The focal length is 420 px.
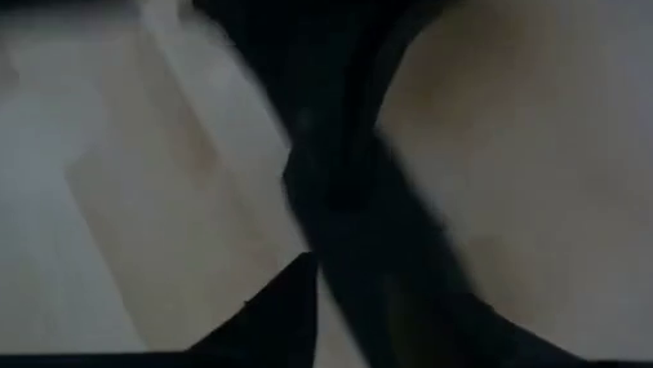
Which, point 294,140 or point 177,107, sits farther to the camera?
point 177,107

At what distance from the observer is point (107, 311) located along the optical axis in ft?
0.714

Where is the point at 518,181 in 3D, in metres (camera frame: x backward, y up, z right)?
(-0.175, 0.001, 0.079)

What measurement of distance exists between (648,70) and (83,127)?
272mm

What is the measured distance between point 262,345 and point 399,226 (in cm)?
10.4

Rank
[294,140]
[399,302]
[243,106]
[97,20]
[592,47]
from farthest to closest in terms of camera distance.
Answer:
[97,20] > [243,106] > [592,47] > [294,140] > [399,302]

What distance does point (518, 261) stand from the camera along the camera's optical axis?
0.564 feet

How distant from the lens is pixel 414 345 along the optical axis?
82 millimetres

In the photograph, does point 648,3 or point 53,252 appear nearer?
point 648,3

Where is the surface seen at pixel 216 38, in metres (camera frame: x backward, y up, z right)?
(-0.216, 0.075, -0.057)

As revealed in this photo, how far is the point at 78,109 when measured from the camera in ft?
0.770

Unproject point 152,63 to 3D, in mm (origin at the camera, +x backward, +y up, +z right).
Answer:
(-225, 65, -94)

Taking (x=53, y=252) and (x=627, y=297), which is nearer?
(x=627, y=297)

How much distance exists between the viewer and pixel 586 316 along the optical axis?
0.538 ft

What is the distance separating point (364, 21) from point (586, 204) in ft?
0.392

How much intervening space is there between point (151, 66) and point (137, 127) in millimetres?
34

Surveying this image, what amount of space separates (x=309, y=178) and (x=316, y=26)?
0.061 m

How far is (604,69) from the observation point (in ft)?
0.561

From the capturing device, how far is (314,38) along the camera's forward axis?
116 millimetres

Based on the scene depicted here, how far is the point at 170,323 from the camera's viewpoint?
0.682 feet

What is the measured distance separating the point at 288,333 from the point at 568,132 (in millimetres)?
157

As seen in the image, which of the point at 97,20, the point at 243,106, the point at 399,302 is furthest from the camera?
the point at 97,20

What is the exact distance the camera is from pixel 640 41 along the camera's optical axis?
169 mm
